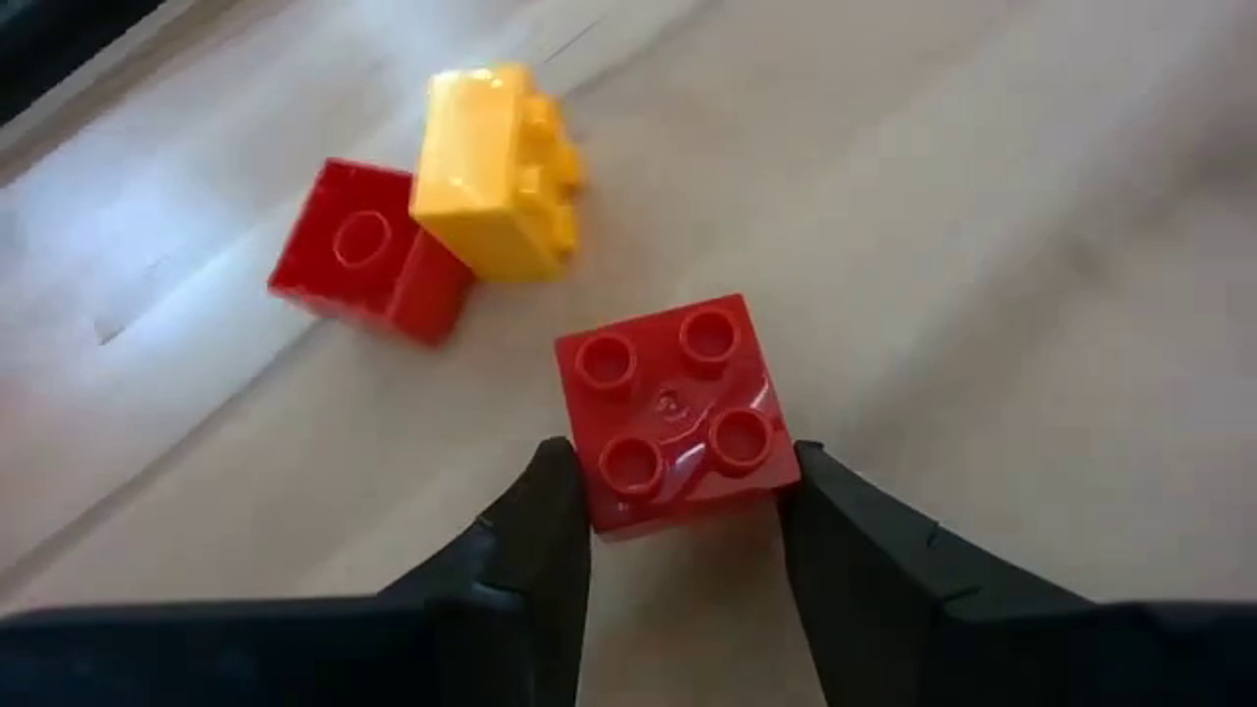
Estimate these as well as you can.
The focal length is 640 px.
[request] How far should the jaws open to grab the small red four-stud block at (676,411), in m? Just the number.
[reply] 0.031
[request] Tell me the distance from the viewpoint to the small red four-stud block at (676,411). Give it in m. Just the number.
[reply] 0.095
